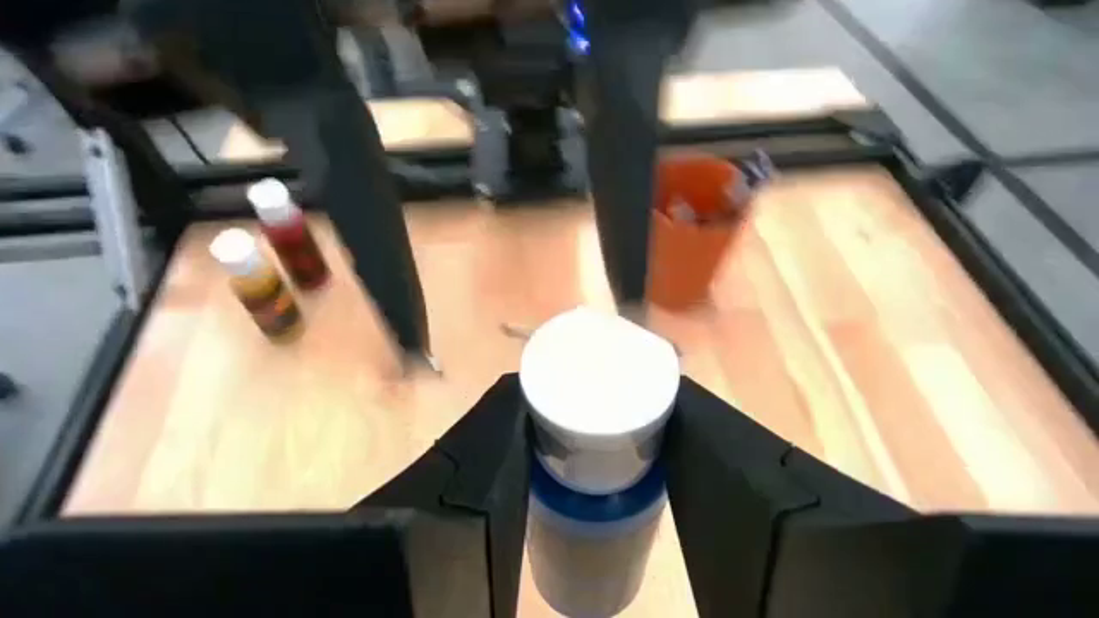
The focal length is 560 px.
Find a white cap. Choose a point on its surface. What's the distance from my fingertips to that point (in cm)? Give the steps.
Where the fingertips would meet: at (601, 399), depth ≈ 10.9 cm
White cap: at (268, 194), depth ≈ 42.2 cm
Forward = object depth − fingertip depth = 42.2 − 10.9 = 31.3 cm
Right of the fingertips ≈ -22.2 cm
Down from the fingertips ≈ -10.2 cm
Distance = √(forward² + right² + down²) = √(31.3² + (-22.2)² + (-10.2)²) = 39.7 cm
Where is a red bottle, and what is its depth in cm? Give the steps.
Location: (284, 224)
Edge pixels: (262, 180), (316, 288)
Size in the image = √((316 − 262)² + (288 − 180)²) = 121 px
Actual size ≈ 10.1 cm
Distance = focal length × actual size ÷ size in the image = 560 × 10.1 ÷ 121 = 46.7 cm
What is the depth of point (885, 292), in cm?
47.1
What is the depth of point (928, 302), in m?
0.462
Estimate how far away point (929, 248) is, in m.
0.500
